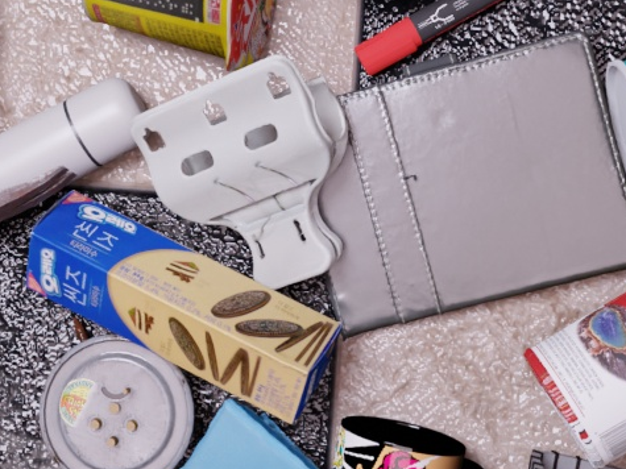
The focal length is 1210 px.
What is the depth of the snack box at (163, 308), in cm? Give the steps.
Endpoints: (34, 227), (321, 376)
Actual size ≈ 21.0 cm
Size in the image = √((321 - 34)² + (376 - 227)²) = 323 px
Distance from the camera = focal length × actual size / size in the image = 1210 × 21.0 / 323 = 78.7 cm
